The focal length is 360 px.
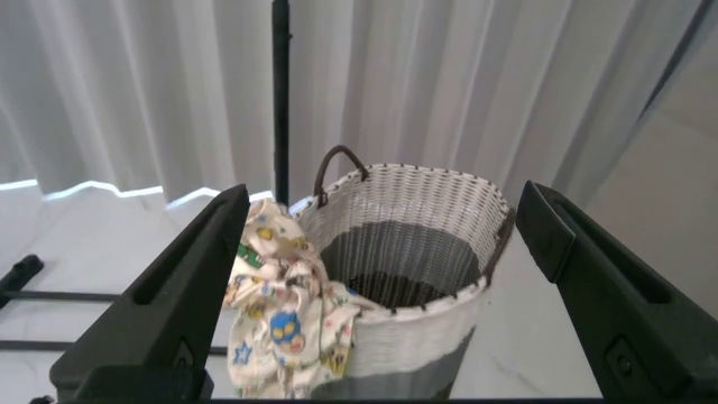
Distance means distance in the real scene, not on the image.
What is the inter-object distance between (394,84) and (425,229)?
52.8 cm

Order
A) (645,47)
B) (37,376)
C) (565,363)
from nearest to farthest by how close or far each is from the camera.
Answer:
(37,376) → (565,363) → (645,47)

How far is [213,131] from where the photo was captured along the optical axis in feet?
4.041

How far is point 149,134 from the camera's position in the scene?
1196mm

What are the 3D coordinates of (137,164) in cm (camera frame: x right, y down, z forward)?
(-78.5, -13.1, 128.7)

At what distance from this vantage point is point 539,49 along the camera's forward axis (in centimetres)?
112.5

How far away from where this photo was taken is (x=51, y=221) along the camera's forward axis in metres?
1.134

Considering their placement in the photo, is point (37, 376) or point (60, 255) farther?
point (60, 255)

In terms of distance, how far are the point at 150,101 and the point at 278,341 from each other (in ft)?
3.515

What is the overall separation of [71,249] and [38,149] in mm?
414

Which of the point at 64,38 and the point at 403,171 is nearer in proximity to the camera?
the point at 403,171

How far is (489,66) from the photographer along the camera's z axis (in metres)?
1.141

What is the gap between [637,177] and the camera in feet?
3.543

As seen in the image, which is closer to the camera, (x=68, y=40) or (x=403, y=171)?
(x=403, y=171)

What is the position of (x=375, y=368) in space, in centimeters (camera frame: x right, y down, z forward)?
(2.8, 23.3, 49.4)

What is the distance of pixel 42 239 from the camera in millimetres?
1070

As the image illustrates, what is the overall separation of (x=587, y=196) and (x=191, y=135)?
4.639 feet

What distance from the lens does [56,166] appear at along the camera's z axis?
1.242 meters

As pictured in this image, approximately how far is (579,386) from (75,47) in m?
1.680

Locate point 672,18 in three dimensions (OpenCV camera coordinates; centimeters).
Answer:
(99.5, -56.9, 110.1)

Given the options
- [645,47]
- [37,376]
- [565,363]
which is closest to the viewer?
[37,376]

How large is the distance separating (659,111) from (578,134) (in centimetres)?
28.5

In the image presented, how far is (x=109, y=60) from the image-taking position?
42.75 inches
